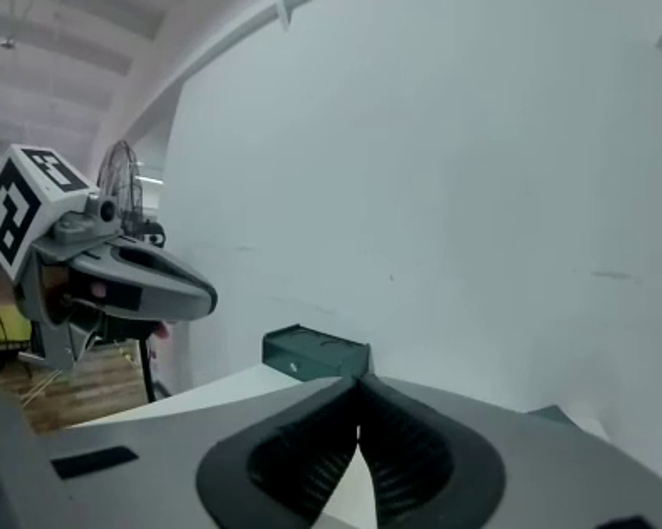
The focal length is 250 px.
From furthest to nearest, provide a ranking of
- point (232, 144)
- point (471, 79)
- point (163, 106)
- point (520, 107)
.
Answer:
point (163, 106), point (232, 144), point (471, 79), point (520, 107)

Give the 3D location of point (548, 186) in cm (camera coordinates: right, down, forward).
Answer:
(45.6, -16.1, 40.8)

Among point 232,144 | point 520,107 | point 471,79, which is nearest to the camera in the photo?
point 520,107

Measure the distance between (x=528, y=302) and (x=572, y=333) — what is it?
120 mm

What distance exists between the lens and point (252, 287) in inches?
35.82

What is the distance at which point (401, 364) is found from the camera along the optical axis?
601 millimetres

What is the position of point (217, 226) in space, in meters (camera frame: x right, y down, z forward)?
(-0.490, -0.157, 1.044)

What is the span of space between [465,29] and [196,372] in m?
1.73

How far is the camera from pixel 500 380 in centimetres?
46.9

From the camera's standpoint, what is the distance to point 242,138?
963mm

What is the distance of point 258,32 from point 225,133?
0.56 metres

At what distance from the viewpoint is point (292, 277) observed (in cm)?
79.8

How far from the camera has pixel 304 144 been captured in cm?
77.2

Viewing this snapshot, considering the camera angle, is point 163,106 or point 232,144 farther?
point 163,106

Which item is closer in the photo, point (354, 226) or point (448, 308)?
point (448, 308)

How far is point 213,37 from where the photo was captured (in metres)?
1.13

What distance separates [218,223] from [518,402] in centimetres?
117.5

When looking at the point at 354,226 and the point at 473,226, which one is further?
the point at 354,226

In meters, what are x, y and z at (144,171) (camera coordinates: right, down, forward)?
(-2.653, -1.264, 3.067)

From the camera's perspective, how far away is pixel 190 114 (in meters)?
1.28

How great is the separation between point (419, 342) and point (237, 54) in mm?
1528

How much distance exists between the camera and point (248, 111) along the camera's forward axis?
0.95 metres

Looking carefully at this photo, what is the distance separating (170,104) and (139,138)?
3.279 feet
